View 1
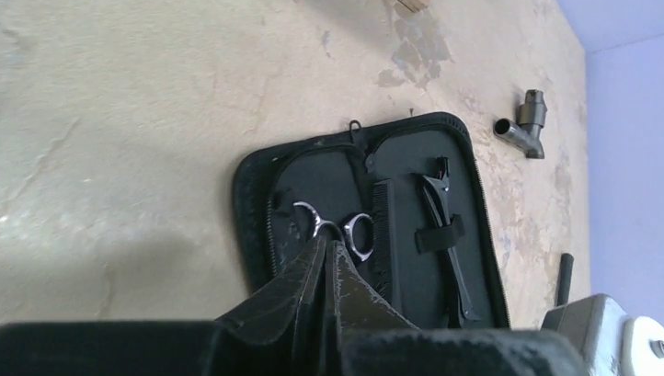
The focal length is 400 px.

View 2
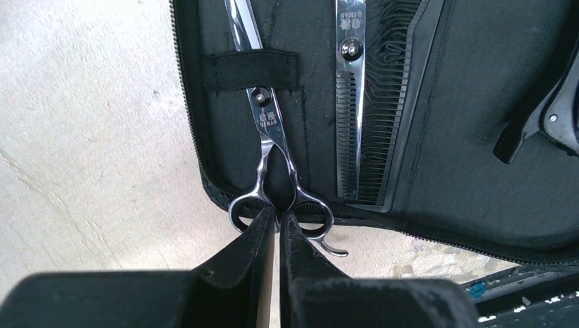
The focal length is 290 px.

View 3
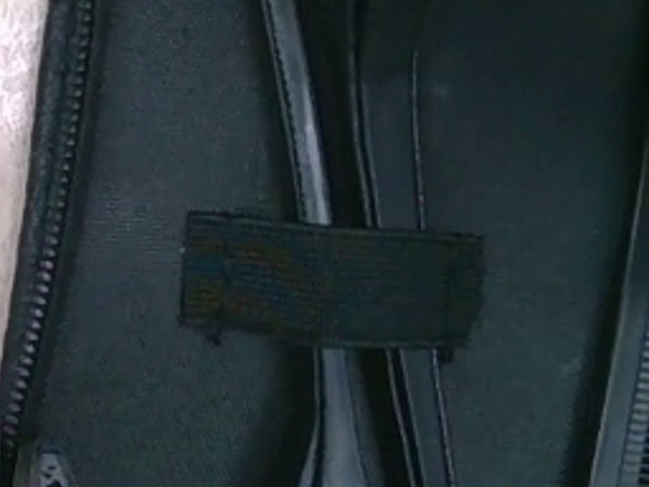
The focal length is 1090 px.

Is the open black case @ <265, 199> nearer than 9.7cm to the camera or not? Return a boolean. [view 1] False
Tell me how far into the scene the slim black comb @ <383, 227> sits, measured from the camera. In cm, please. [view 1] Depth: 25.1cm.
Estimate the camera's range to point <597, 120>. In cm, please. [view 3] 17.9cm from the camera.
